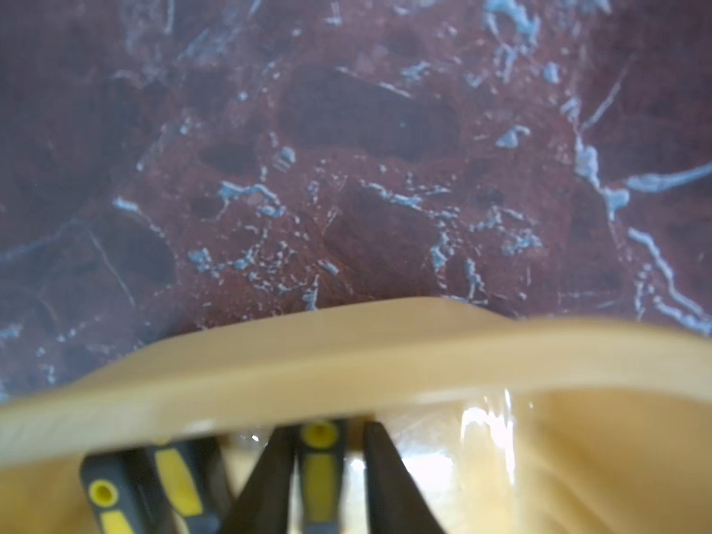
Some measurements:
What's the range from the camera to the file located at (318, 476), in cm? A rough figure will do. -> About 9 cm from the camera.
Figure out whether the point at (397, 504) or the point at (354, 107) is nearer the camera. -> The point at (397, 504).
Depth estimate for the point at (594, 38), please. Measure in cm. A rough figure will do. -> 9 cm from the camera.
